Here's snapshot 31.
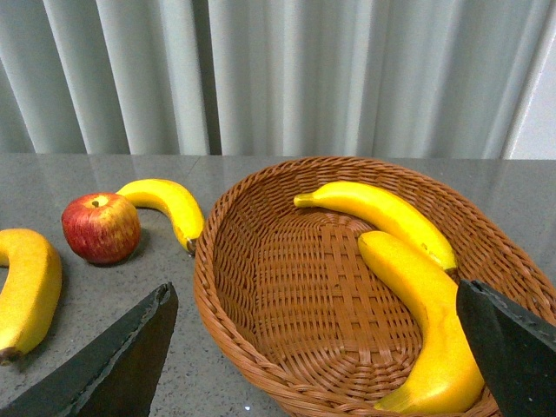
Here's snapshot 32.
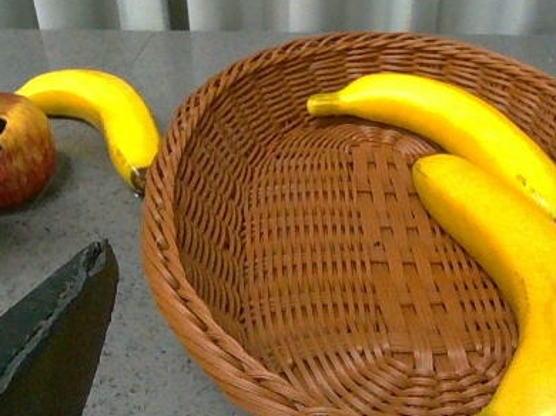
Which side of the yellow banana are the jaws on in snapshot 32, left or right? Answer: Left.
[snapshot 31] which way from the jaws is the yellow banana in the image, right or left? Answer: Right.
